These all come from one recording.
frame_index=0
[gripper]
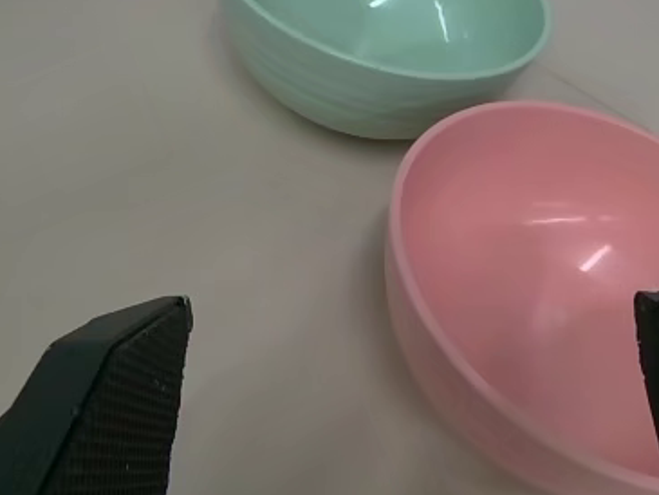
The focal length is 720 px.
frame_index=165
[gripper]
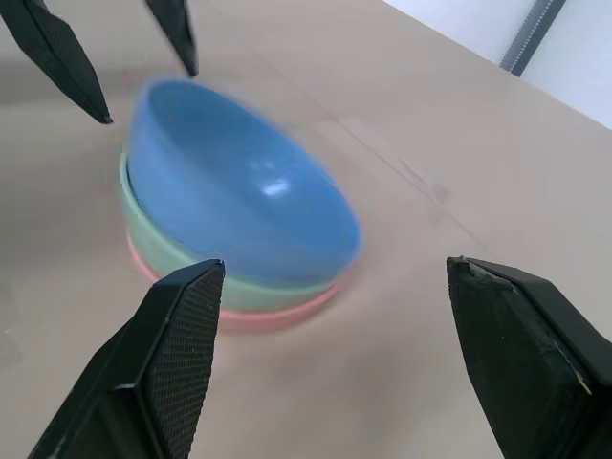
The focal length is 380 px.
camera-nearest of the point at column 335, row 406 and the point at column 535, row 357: The point at column 535, row 357.
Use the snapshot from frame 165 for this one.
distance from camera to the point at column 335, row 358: 21.2 cm.
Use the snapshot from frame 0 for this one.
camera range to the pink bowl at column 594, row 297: 23.9 cm.
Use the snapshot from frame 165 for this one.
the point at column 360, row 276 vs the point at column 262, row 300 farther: The point at column 360, row 276.
